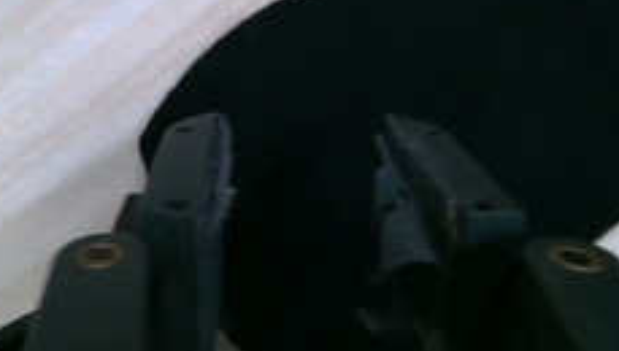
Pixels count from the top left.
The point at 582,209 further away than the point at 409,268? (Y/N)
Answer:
Y
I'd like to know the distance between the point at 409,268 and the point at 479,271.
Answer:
0.9 centimeters
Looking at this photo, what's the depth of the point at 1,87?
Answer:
11.6 centimeters
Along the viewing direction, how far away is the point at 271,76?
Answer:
13.1 centimeters
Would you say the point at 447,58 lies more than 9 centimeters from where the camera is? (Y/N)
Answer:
Y
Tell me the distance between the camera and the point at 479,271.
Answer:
7.7 centimeters
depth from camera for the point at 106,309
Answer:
6.0 centimeters
